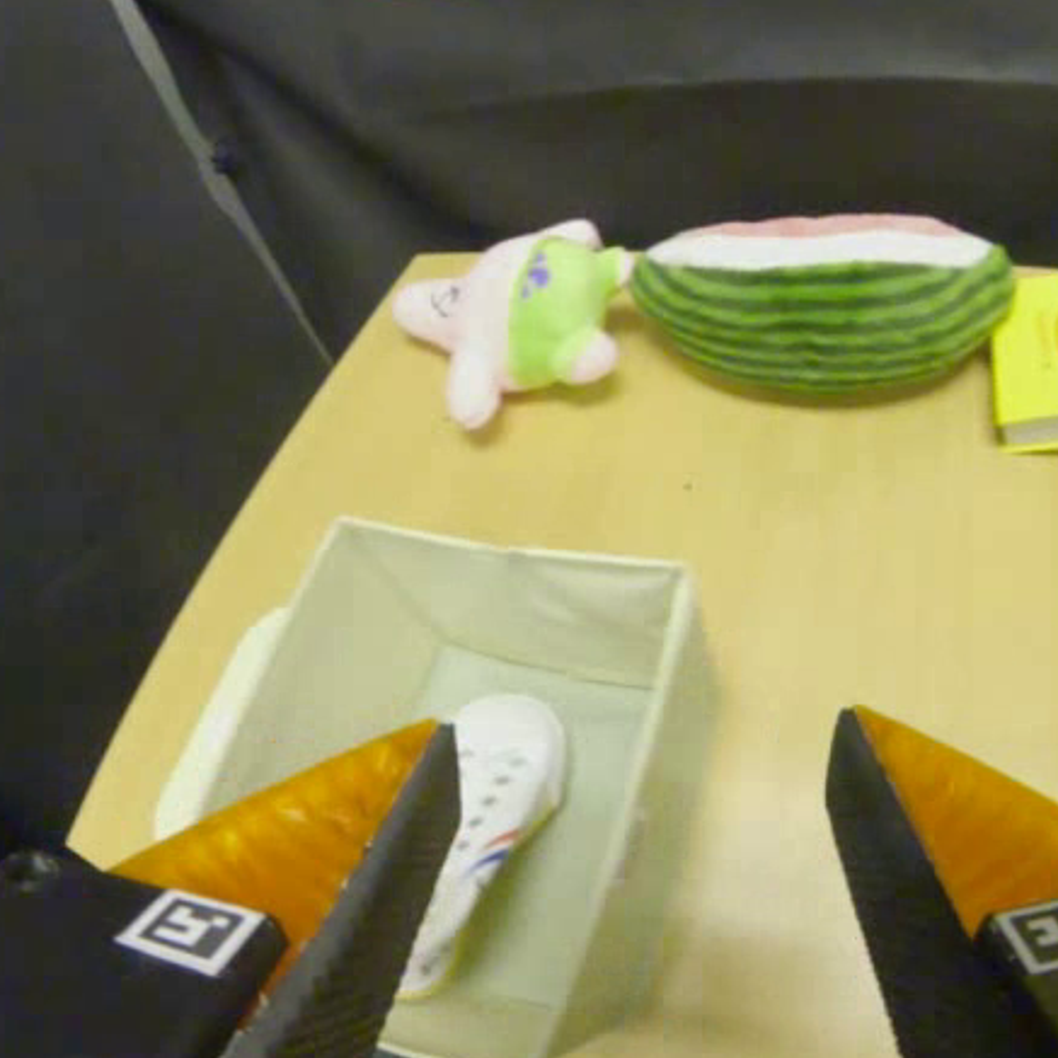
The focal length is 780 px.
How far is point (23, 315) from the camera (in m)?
0.645
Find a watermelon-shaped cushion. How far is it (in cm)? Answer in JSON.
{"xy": [834, 301], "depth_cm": 51.4}
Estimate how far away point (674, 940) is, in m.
0.324
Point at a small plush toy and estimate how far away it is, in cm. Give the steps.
Pixel: (512, 320)
Edge pixels: (452, 355), (630, 273)
Span in pixels = √((630 - 452)² + (355 - 273)²) = 196 px
Physical span ≈ 16.2 cm
Distance = focal length × physical span / span in pixels = 780 × 16.2 / 196 = 64.5 cm
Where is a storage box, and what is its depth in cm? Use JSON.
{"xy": [424, 623], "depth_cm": 44.2}
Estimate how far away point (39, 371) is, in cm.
68.6
